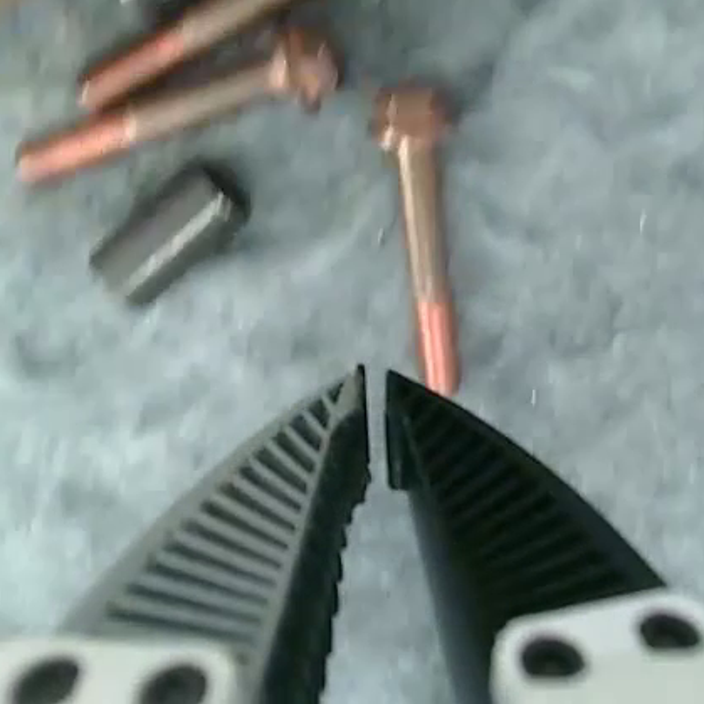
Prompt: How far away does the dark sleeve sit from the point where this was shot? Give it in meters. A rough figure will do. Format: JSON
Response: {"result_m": 0.17}

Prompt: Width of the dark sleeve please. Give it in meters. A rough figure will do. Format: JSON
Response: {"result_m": 0.02}

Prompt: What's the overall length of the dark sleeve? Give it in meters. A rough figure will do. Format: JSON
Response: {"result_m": 0.04}

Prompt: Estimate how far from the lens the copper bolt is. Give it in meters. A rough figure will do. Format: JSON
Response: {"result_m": 0.17}

